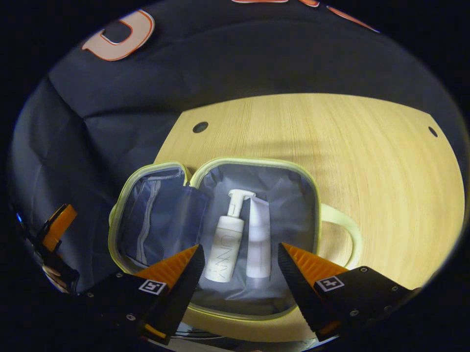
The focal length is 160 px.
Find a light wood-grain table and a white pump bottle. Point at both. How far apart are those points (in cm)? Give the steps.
Light wood-grain table: at (362, 156), depth ~ 26.0 cm
White pump bottle: at (227, 240), depth ~ 21.2 cm
Gap across the image ~ 33.3 cm
Depth gap = 26.0 - 21.2 = 4.8 cm
Total distance = sqrt(gap across the image**2 + depth gap**2) = sqrt(33.3**2 + 4.8**2) = 33.6 cm
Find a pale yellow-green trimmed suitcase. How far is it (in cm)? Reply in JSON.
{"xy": [315, 230], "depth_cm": 17.6}
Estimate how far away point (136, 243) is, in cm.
26.5
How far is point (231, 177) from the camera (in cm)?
28.6
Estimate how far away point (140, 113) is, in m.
0.480
